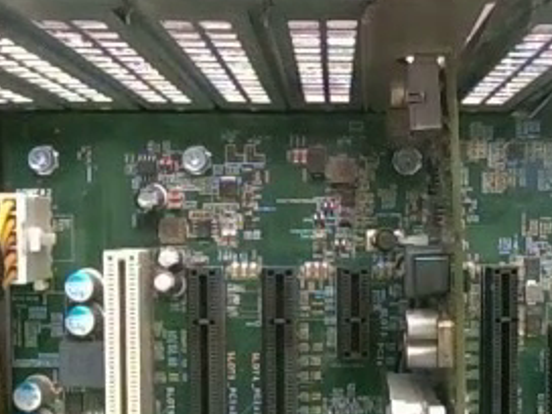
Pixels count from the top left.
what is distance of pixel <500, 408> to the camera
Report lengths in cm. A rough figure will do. About 21 cm.
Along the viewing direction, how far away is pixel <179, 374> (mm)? About 226 mm.
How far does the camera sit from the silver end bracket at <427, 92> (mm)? About 158 mm.
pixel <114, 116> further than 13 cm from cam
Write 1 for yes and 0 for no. 1
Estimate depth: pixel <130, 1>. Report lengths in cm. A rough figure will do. About 12 cm.
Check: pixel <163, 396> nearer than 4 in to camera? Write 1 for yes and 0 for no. 0
